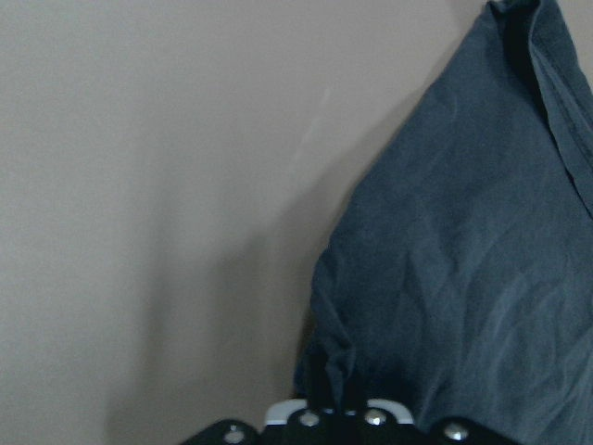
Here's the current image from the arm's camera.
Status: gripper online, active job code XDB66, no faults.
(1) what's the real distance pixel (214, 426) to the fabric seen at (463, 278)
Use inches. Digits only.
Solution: 6.0
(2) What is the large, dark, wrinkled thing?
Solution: A piece of cloth
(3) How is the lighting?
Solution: The lighting is dim, with soft shadows on the pale surface.
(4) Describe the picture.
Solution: A dark blue-grey cloth lies wrinkled and partly folded on a plain pale surface, with the black and white gripper at the bottom edge.
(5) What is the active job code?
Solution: The active job code is XDB66.
